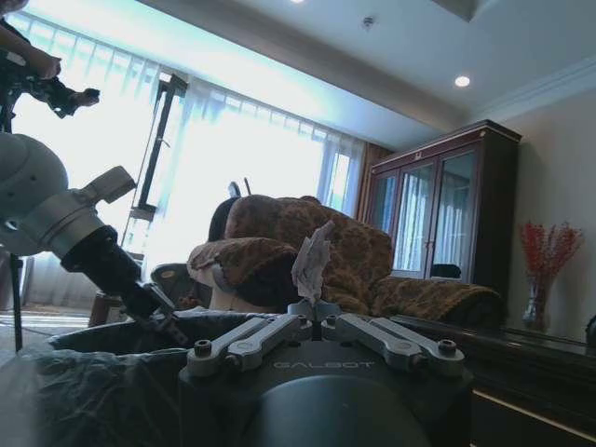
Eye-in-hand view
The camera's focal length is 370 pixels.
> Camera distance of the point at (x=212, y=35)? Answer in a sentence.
The range from the camera to the point at (x=212, y=35) is 287 centimetres.
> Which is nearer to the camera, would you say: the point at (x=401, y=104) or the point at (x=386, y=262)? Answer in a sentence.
Comparing the point at (x=401, y=104) with the point at (x=386, y=262), the nearer to the camera is the point at (x=386, y=262).
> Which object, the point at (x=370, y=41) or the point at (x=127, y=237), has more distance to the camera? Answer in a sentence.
Looking at the point at (x=370, y=41) and the point at (x=127, y=237), the one further back is the point at (x=127, y=237).
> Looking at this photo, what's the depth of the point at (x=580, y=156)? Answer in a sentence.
From where the picture was taken, the point at (x=580, y=156) is about 262 centimetres away.
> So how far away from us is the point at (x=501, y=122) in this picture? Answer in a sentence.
The point at (x=501, y=122) sits 331 centimetres from the camera.
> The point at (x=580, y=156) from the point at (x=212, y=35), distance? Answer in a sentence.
Measured in 3D, the distance from the point at (x=580, y=156) to the point at (x=212, y=35) is 292 centimetres.
